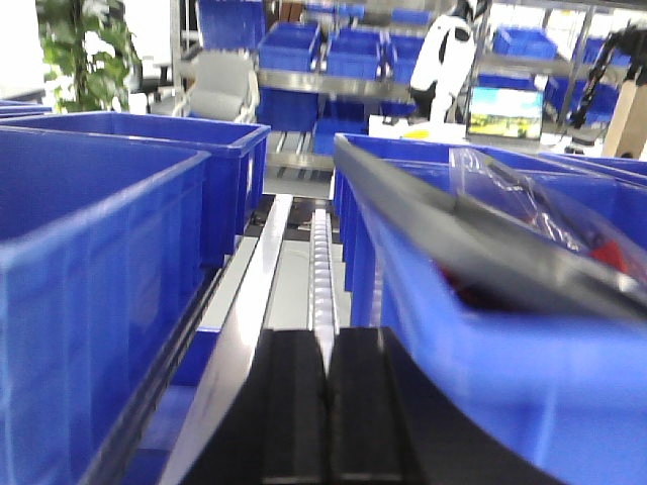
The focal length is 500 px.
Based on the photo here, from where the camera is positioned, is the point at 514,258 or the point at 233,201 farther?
the point at 233,201

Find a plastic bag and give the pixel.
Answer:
(514, 196)

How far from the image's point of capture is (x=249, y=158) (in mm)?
738

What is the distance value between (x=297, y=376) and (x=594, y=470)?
0.168m

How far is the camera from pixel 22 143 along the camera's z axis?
60.2cm

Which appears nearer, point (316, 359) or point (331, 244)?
point (316, 359)

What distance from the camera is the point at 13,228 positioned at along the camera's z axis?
2.051ft

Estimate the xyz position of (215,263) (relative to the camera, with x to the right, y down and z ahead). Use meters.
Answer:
(-0.142, 0.047, 0.664)

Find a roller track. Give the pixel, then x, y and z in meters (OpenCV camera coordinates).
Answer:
[321,274], at (-0.001, 0.066, 0.702)

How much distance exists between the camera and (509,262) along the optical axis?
241 mm

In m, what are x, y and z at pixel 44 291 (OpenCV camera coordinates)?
(-0.139, 0.032, 0.252)

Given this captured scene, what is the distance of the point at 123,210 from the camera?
1.104 feet

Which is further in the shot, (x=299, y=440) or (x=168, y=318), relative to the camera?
(x=168, y=318)

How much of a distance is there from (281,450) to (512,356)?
0.372 feet

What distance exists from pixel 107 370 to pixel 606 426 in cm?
30.4

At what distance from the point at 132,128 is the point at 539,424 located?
925mm

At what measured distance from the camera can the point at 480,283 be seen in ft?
0.804

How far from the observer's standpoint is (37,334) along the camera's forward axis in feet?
0.825

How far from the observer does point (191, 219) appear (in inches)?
21.75
